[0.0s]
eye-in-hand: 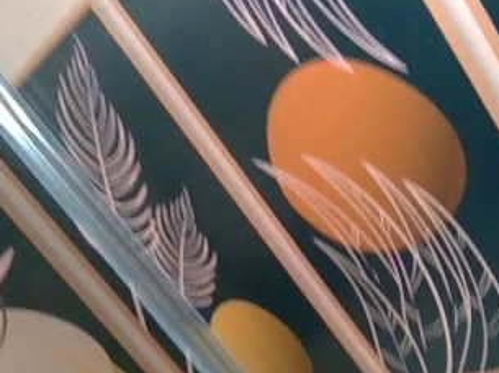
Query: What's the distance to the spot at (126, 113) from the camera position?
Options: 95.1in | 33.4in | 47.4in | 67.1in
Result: 33.4in
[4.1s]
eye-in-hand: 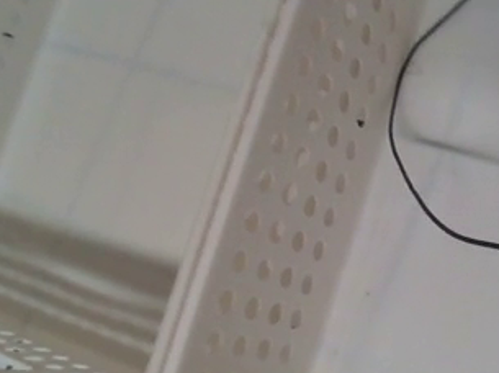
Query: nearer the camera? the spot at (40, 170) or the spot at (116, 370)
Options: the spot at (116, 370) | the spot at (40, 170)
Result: the spot at (116, 370)
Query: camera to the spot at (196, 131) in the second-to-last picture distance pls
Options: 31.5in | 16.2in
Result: 31.5in
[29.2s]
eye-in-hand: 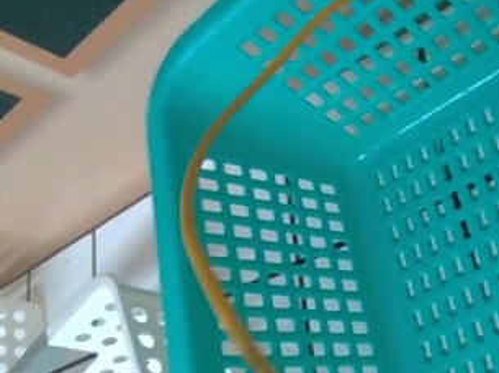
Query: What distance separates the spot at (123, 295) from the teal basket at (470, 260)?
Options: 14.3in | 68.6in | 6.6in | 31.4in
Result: 6.6in
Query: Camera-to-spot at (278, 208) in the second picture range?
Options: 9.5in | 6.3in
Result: 9.5in
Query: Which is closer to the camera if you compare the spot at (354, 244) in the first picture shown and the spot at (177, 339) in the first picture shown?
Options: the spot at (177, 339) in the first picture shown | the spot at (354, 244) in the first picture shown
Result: the spot at (354, 244) in the first picture shown
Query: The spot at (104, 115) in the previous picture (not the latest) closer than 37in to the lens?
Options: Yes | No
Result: Yes
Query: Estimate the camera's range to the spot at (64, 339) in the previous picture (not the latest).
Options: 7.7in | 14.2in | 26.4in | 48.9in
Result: 14.2in
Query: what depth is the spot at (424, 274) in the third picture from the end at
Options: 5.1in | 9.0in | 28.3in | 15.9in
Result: 28.3in
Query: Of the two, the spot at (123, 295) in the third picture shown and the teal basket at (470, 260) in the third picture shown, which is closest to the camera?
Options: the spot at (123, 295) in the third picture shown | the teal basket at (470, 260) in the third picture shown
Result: the teal basket at (470, 260) in the third picture shown
